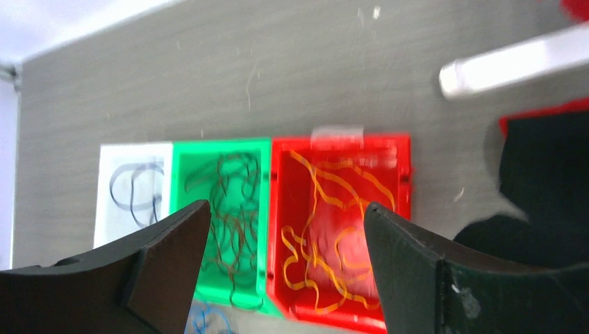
Question: which one closer to camera, the spot at <473, 180> or the spot at <85, 56>?
Answer: The spot at <473, 180>, I think.

Question: Tell me how far into the scene the spot at <480, 121> sits, measured from the camera.
Answer: Close to 280 millimeters.

Question: Given the spot at <367, 183> and the spot at <415, 254>, return the one closer to the camera.
Answer: The spot at <415, 254>, I think.

